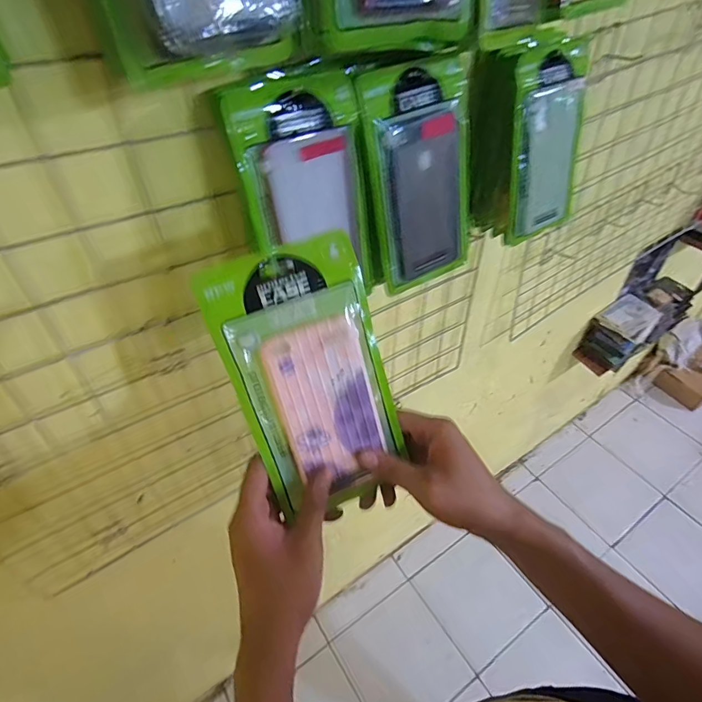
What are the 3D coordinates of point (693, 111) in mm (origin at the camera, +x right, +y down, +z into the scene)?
(634, -442, 822)

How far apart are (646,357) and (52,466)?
2.029 metres

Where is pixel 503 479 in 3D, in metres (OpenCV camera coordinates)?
(0.548, 0.460, 1.596)

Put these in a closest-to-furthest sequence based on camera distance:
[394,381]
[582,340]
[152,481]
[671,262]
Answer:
1. [152,481]
2. [394,381]
3. [582,340]
4. [671,262]

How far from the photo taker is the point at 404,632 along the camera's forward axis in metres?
1.287

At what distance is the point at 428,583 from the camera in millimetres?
1346

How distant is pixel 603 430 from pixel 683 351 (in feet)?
1.603

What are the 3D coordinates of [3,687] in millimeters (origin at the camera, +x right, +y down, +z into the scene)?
(-555, 537, 710)

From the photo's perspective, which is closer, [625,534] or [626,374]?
[625,534]

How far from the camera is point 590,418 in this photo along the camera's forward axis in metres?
1.714

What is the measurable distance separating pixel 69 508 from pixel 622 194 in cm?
101.8

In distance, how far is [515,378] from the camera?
1.163 metres

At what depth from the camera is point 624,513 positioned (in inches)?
59.35

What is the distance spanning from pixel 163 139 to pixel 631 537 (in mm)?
1714

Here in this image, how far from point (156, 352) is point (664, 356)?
1.976m

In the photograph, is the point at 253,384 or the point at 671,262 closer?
the point at 253,384

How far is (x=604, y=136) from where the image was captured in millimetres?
705

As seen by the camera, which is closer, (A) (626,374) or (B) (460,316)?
(B) (460,316)

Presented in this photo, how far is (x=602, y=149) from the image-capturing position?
2.369ft

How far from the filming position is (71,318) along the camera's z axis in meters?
0.409

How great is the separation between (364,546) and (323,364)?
48.44 inches

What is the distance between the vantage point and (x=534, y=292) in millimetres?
843

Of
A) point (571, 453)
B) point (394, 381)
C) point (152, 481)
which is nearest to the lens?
point (152, 481)
